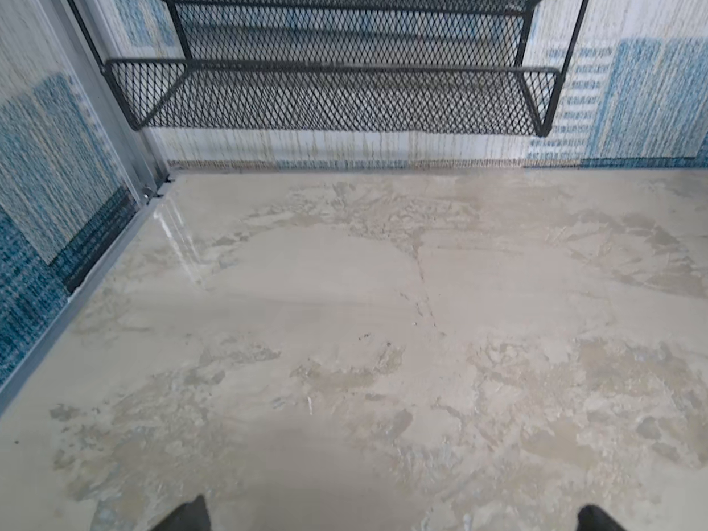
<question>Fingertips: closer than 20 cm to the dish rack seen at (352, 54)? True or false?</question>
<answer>false</answer>
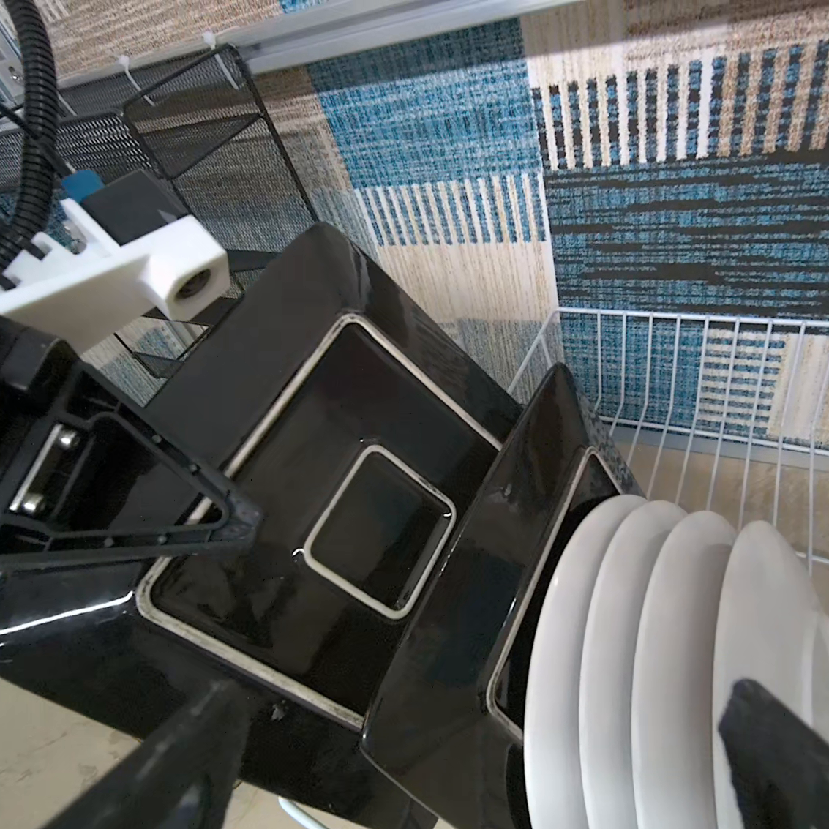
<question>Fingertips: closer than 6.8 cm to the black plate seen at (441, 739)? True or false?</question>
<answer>false</answer>
